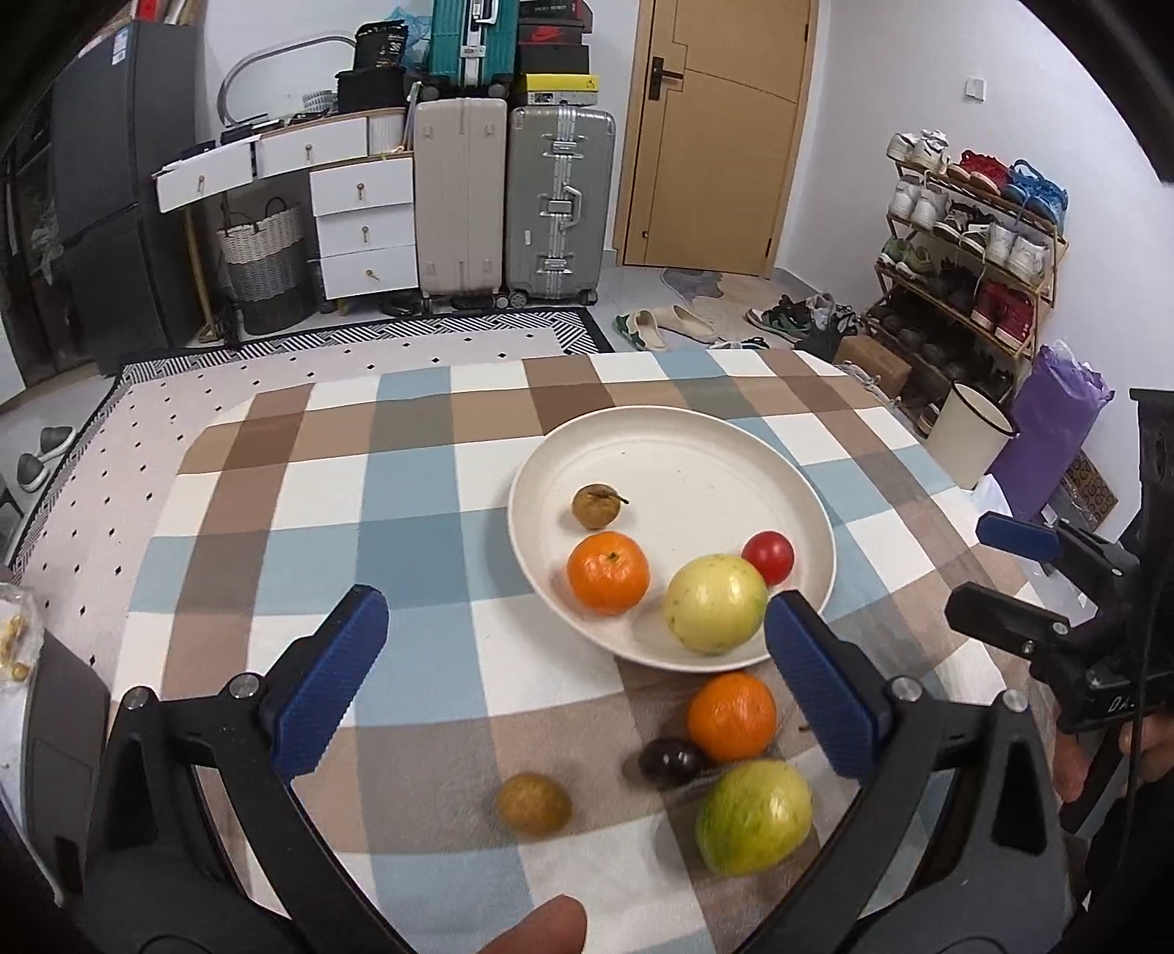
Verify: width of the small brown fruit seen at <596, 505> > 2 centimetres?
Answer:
yes
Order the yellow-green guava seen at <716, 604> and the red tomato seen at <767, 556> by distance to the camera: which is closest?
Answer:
the yellow-green guava
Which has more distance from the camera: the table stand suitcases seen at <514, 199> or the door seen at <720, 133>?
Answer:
the door
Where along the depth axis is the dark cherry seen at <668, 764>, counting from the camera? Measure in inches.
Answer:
7.1 inches
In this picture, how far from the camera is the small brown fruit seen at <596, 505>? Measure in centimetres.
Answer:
30.2 centimetres
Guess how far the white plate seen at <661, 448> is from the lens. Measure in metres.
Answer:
0.381 metres
